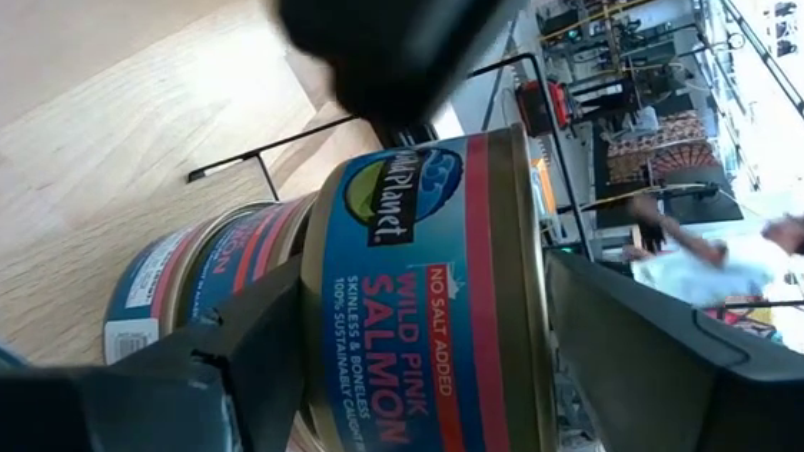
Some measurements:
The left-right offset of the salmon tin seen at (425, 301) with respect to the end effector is 3 millimeters left.
